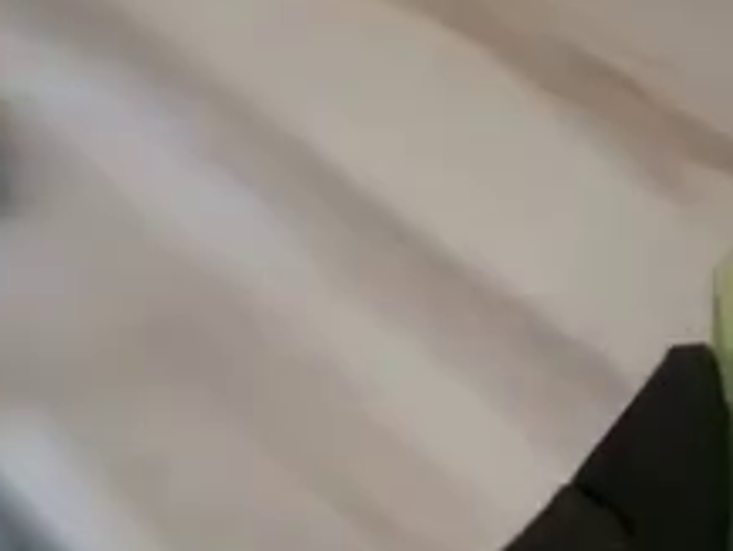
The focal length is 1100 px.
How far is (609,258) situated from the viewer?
6.77 inches

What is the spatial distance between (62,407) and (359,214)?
147 mm

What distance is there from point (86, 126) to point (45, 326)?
0.070 meters

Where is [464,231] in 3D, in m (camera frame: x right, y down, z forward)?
(0.018, -0.008, 0.195)

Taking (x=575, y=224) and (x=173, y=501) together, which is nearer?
(x=575, y=224)

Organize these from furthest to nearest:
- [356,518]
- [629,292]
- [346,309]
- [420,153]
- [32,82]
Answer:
[32,82]
[356,518]
[346,309]
[420,153]
[629,292]

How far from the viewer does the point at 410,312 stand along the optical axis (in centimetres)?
21.3

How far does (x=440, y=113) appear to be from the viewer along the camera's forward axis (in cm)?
19.0

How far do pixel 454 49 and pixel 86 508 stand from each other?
8.19 inches

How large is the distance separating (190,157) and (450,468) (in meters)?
0.088

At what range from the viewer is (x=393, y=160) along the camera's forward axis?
0.202 metres

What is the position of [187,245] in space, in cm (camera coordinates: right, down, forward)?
(-3.8, -0.7, 26.0)

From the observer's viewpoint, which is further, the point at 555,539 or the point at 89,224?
the point at 89,224

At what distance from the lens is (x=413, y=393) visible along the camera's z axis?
21.9 cm

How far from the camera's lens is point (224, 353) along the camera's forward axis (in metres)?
0.263

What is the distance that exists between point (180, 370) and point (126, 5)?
0.283ft

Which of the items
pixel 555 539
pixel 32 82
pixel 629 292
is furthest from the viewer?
pixel 32 82

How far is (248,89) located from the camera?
22.7 centimetres

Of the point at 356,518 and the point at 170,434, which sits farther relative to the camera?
the point at 170,434

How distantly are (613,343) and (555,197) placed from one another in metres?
0.026

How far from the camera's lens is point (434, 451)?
0.723ft

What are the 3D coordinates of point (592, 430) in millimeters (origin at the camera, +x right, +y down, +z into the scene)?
(39, 27, 187)

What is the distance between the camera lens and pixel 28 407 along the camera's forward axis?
1.130 ft
